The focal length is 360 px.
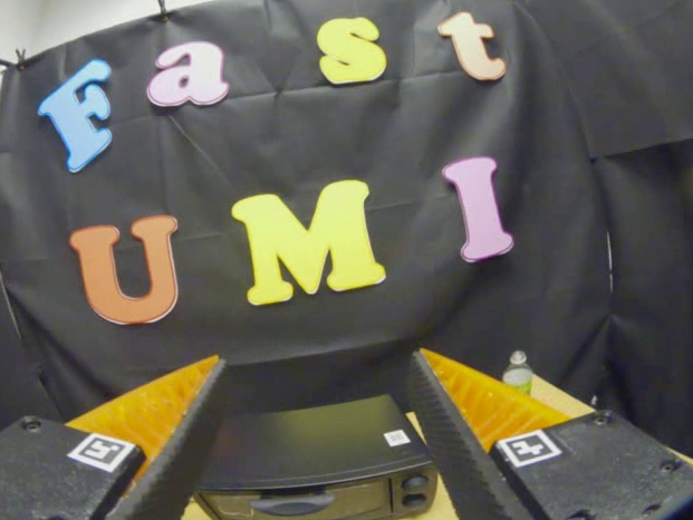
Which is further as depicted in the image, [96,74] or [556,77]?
[556,77]

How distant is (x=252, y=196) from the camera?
0.872 metres

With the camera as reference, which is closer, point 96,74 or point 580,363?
point 96,74

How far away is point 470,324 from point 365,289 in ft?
1.082

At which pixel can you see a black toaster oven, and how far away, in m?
(315,471), 0.402 m

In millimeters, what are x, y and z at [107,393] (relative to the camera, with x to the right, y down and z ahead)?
(-627, 443, 749)

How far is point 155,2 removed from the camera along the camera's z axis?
2.459 feet

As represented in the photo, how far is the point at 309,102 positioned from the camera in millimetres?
870

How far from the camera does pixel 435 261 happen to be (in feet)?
3.060

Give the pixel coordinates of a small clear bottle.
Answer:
[518,371]

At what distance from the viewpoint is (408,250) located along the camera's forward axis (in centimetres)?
93.4

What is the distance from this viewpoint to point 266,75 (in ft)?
2.787

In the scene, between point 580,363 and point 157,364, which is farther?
point 580,363

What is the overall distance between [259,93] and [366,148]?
0.343 meters

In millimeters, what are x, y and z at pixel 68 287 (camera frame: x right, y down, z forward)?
(-729, 111, 742)

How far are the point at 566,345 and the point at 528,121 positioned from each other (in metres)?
0.839

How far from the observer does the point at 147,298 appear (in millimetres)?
808

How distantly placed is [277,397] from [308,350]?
0.174 m

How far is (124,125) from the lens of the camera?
0.789 metres
